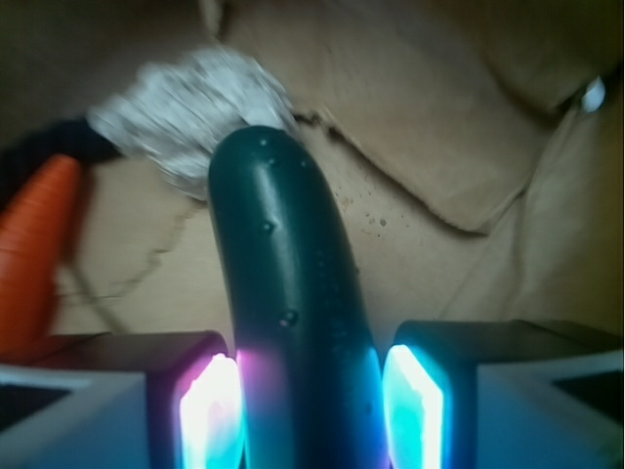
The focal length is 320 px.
what's the real distance pixel (369, 122) to pixel (95, 179)
[1] 107 mm [2] 41 mm [3] 66 mm
1
what's the real distance pixel (34, 159) to pixel (88, 139)
(Unit: millimeters)
20 mm
what's the real distance pixel (418, 71) to pixel (500, 153)
[1] 189 mm [2] 91 mm [3] 21 mm [4] 44 mm
4
Along the viewing direction, how far away is pixel (369, 122)?
[1] 117 mm [2] 170 mm
1
What depth would a depth sensor at the camera report for pixel (88, 139)?
[1] 74 mm [2] 115 mm
2
camera to pixel (418, 71) distance pls
[1] 120 mm [2] 64 mm
1
Can you tell how far pixel (500, 153) is from the camera?
[1] 107 mm [2] 186 mm
1
